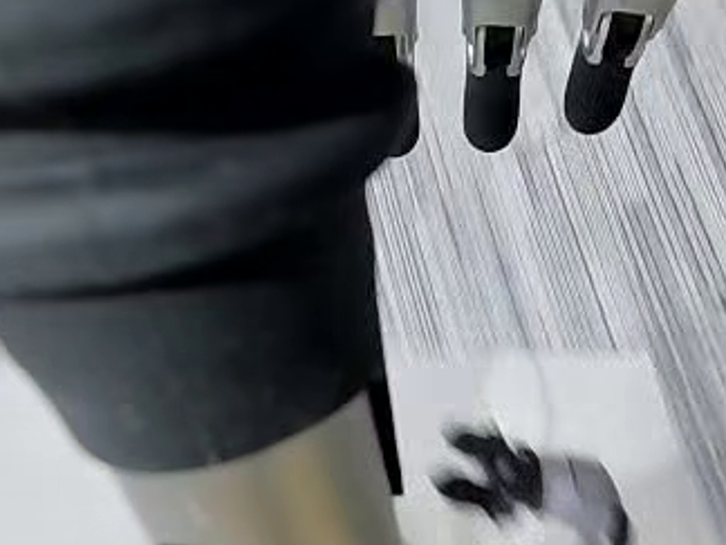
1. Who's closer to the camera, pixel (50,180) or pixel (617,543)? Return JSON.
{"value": "pixel (50,180)"}
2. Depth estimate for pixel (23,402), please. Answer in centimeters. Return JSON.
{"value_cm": 22.8}
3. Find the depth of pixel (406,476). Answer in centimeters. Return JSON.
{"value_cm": 29.7}
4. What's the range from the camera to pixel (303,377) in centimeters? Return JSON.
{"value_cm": 6.7}
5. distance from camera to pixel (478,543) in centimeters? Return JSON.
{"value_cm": 30.9}
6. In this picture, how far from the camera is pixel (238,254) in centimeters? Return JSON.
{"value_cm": 5.9}
